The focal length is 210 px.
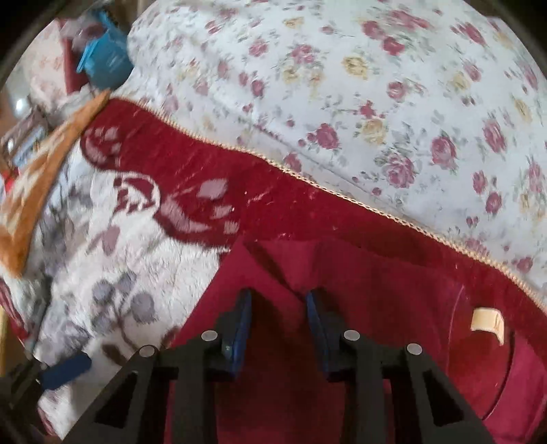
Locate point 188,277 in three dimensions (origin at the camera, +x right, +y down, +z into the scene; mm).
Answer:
(-64, 26, 145)

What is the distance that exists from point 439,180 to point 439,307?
0.106m

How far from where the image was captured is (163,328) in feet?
0.395

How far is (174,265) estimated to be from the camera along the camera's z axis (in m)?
0.151

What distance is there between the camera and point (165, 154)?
0.839ft

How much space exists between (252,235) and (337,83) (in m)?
0.160

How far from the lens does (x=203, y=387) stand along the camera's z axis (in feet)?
0.168

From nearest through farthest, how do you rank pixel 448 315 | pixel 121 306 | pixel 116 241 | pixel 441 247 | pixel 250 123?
pixel 448 315
pixel 121 306
pixel 441 247
pixel 116 241
pixel 250 123

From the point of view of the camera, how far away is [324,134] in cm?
17.8

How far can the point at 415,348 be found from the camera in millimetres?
60

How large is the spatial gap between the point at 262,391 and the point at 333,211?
156 millimetres

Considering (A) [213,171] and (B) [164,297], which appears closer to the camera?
(B) [164,297]

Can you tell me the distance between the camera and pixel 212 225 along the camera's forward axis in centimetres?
17.6

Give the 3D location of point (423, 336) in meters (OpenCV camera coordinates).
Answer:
(0.088, 0.056, 0.094)

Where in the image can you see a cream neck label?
(487, 323)

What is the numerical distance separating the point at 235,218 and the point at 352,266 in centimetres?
10.6

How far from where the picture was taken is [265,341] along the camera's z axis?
111 mm

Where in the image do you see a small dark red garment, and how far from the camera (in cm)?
[359,279], 12.5 cm

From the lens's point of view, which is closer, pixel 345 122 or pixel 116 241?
pixel 345 122
